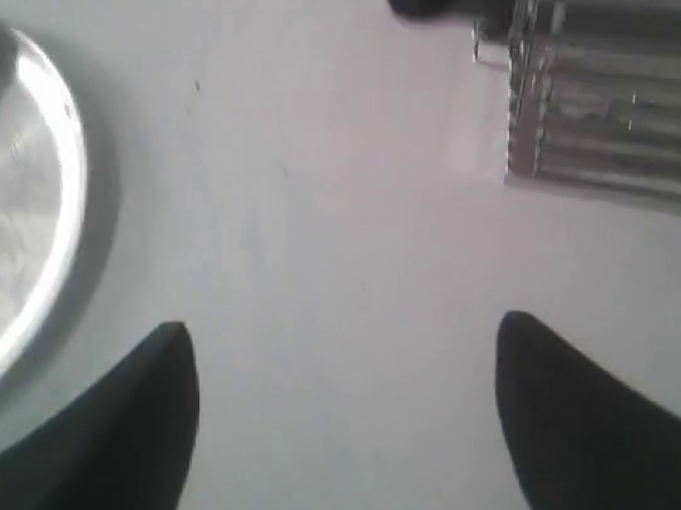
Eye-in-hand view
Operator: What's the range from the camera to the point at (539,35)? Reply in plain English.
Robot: Maybe 347 mm.
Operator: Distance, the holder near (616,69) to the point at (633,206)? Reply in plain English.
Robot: Close to 77 mm.
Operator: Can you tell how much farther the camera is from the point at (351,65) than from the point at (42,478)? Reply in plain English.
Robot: My estimate is 293 mm.
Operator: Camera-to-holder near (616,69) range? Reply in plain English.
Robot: Looks like 335 mm.
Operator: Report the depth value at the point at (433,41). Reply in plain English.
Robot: Maybe 362 mm.
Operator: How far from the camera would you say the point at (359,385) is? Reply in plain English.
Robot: The camera is 314 mm from the point at (359,385).
